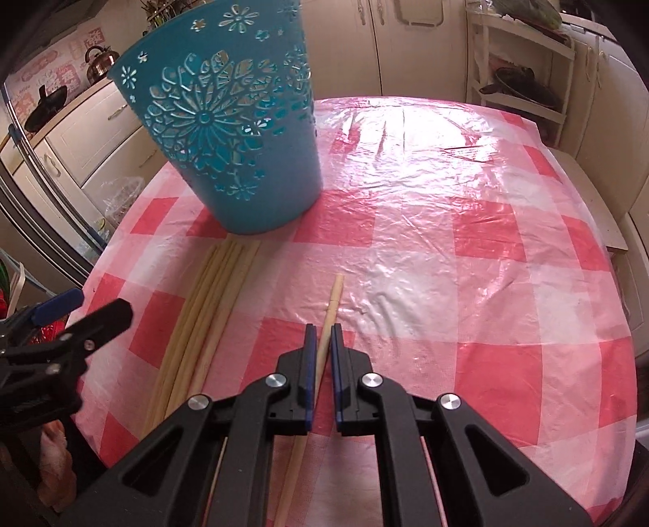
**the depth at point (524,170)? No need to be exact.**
about 7 inches

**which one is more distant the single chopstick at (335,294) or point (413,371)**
the single chopstick at (335,294)

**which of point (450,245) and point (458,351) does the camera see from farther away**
point (450,245)

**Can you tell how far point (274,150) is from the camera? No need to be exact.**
about 5 inches

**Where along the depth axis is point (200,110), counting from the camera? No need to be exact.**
about 4 inches

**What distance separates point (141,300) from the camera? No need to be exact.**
about 7 inches

